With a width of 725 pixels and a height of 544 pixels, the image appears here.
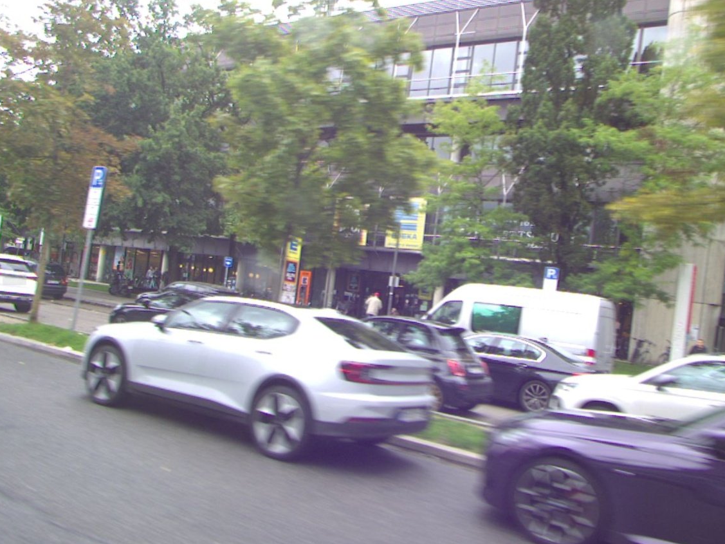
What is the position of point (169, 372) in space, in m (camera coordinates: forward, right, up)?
(7.12, -2.13, -1.07)

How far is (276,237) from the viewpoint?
10.9m

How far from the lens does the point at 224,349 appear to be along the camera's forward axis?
6.71 m

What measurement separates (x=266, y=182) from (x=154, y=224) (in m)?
26.3

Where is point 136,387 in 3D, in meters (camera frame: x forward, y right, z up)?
(7.34, -2.58, -1.28)

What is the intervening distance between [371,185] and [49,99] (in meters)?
8.09

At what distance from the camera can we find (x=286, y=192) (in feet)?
32.8

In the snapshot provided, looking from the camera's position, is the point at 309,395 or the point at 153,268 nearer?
the point at 309,395

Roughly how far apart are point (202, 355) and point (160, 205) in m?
24.1

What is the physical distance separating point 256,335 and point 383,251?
103 ft

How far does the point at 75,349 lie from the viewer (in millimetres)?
12265

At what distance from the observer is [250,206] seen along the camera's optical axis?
983 centimetres

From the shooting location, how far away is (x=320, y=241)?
1072 cm

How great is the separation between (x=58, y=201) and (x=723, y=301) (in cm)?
2642

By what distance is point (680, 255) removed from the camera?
922 inches

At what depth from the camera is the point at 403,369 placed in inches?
246

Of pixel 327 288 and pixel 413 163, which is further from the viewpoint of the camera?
pixel 327 288

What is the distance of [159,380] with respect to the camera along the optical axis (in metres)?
7.21

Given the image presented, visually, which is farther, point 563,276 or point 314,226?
point 563,276

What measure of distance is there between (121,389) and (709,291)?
88.4ft

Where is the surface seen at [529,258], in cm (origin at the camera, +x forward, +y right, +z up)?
(2686, 714, 56)

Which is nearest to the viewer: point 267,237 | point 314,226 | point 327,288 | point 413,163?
point 413,163

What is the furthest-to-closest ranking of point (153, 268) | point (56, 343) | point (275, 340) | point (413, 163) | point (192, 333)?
point (153, 268), point (56, 343), point (413, 163), point (192, 333), point (275, 340)
